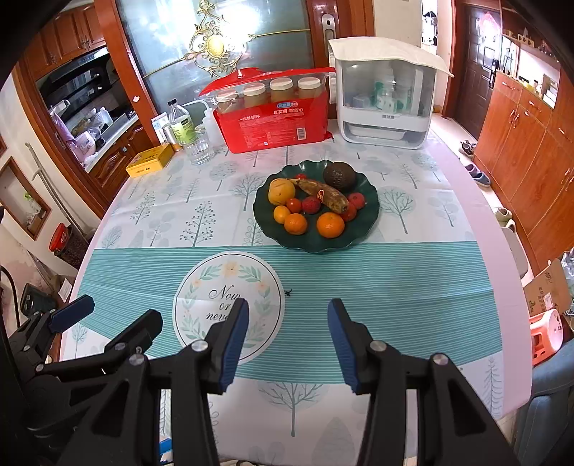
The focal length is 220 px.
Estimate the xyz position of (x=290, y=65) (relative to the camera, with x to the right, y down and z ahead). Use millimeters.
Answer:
(8, -584, 530)

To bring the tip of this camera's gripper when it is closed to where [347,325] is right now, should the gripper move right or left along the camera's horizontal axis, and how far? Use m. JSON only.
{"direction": "right", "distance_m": 0.026}

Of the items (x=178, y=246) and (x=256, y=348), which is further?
(x=178, y=246)

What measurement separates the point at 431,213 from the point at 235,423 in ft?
1.705

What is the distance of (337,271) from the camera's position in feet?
1.151

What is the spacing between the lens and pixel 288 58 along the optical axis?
19.89 inches

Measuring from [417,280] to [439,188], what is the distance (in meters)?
0.265

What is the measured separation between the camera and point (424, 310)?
289 mm

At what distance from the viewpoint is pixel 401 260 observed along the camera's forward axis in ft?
1.125

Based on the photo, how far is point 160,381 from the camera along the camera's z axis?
0.199 ft

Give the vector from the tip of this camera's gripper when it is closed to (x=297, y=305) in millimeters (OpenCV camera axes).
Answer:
(14, 55, 200)

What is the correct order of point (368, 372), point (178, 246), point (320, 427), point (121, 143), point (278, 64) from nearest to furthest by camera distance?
point (368, 372) → point (320, 427) → point (178, 246) → point (278, 64) → point (121, 143)

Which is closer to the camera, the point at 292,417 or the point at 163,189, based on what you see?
the point at 292,417

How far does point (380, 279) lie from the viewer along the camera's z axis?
332mm

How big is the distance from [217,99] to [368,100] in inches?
15.27

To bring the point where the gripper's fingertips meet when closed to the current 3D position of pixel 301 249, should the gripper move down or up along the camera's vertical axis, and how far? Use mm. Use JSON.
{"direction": "up", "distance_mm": 32}

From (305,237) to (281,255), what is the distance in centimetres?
5.3

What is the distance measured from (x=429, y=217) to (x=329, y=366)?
1.129ft

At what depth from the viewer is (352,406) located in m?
0.233

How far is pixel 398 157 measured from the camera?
0.494 meters

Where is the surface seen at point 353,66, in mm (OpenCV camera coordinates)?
(154, -421, 366)

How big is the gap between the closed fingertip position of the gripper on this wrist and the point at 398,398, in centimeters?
8.7

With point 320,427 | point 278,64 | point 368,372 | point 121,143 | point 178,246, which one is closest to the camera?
point 368,372

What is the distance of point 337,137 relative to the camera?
1.879ft

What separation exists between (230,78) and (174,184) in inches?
13.26

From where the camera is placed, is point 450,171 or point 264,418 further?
point 450,171

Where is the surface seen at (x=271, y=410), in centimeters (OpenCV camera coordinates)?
(-2.4, 23.2, 24.5)
